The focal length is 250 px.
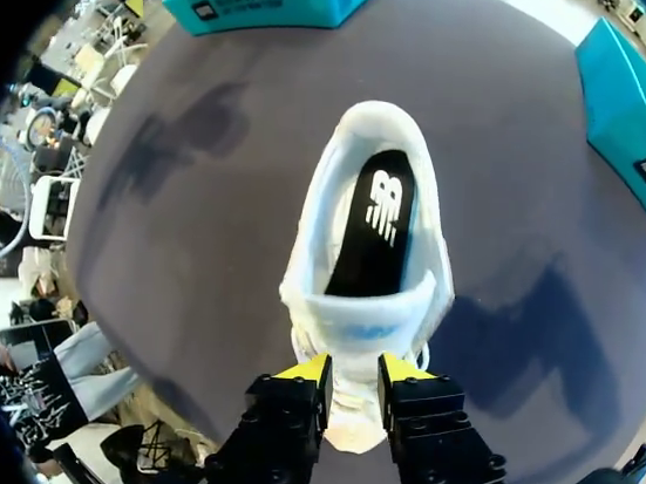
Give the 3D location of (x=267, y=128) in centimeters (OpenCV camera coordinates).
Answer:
(-6.9, -13.6, 27.0)

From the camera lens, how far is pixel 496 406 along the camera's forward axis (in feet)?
0.602

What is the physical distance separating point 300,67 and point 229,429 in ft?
1.639

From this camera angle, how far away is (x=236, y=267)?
10.34 inches

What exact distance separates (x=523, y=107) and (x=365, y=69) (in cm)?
21.0

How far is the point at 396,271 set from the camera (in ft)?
0.581

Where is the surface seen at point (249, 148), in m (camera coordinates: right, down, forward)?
(-0.090, -0.112, 0.273)

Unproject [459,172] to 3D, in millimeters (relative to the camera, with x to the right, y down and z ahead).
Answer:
(136, -74, 219)

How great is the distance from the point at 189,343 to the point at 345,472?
0.267 metres

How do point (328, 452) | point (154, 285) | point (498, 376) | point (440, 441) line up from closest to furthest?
point (440, 441) → point (498, 376) → point (328, 452) → point (154, 285)

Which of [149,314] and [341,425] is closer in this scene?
[341,425]

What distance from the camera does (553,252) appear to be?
0.608ft

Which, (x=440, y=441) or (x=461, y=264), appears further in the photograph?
(x=461, y=264)

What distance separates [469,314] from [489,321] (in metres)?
0.026

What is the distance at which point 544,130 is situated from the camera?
19.5 centimetres

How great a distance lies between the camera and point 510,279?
197 mm

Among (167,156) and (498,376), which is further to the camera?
(167,156)

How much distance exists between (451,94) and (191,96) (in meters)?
0.381

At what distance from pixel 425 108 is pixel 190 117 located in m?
0.327

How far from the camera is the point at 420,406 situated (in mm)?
67

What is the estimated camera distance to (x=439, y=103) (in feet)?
0.749

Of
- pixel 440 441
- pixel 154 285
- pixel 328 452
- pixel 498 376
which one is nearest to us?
pixel 440 441

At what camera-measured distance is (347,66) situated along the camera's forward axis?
256mm
